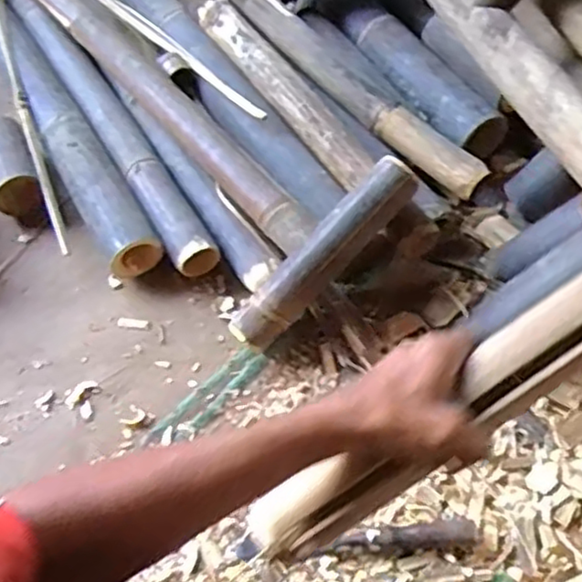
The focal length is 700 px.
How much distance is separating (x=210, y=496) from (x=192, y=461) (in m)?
0.027

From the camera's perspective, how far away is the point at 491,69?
0.802 metres

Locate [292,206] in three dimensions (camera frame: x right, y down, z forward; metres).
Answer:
(0.001, -0.100, 0.831)

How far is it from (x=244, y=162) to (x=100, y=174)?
189 millimetres

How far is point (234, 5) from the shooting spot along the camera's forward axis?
1.003 m

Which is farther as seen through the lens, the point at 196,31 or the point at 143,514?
the point at 196,31

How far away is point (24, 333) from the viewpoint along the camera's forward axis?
0.846 metres

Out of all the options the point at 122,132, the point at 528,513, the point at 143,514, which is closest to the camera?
the point at 143,514

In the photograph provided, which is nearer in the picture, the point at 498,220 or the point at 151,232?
the point at 151,232

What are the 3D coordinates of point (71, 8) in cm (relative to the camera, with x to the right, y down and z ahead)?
(-32.8, -42.1, 101.5)

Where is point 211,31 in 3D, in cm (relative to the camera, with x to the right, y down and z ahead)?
(-11.6, -37.2, 99.6)

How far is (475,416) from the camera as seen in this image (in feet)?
1.664

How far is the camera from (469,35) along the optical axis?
2.697 ft

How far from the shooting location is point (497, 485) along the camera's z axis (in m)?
0.765

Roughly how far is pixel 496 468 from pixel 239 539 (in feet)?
0.939

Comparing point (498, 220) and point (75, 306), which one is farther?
point (498, 220)

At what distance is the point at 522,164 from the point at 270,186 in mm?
354

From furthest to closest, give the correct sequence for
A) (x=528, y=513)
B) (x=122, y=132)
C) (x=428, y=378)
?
1. (x=122, y=132)
2. (x=528, y=513)
3. (x=428, y=378)

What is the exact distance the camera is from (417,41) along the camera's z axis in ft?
3.312

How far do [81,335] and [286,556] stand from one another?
0.433 metres

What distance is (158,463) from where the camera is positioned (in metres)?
0.427

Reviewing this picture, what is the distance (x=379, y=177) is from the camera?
2.565 feet

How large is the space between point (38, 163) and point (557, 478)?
2.445 feet
